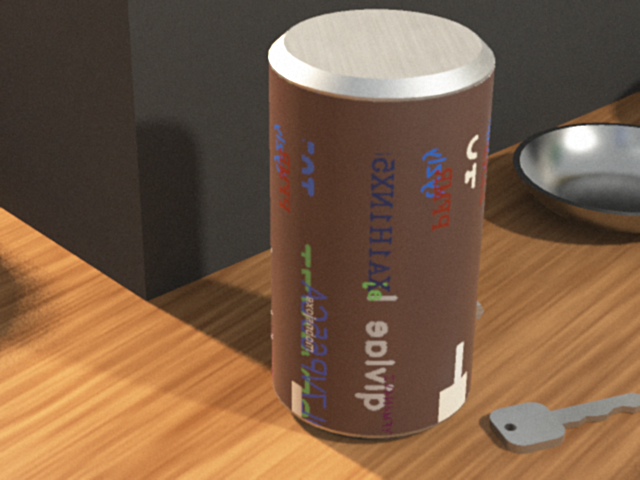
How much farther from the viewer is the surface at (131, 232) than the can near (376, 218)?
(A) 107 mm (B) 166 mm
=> A
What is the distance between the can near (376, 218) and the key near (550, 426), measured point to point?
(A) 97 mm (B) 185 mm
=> A
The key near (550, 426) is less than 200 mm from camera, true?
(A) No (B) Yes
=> A
